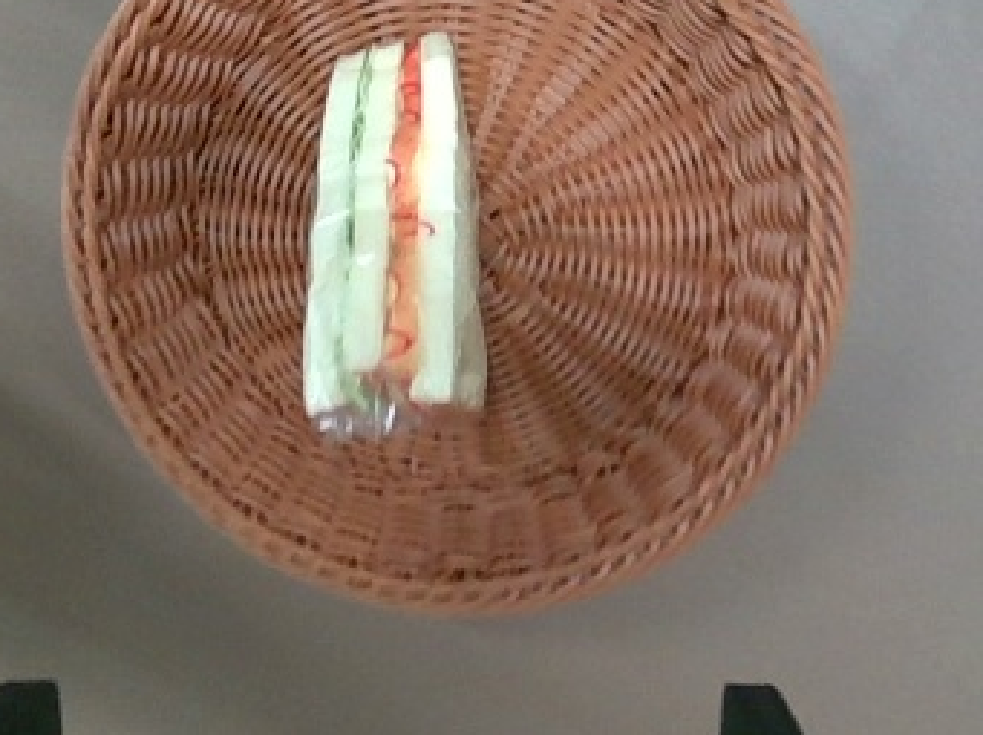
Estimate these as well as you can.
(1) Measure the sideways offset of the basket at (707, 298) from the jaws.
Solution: right by 10.4 cm
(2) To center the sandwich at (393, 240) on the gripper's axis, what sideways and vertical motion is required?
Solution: left by 1.7 cm / up by 5.0 cm
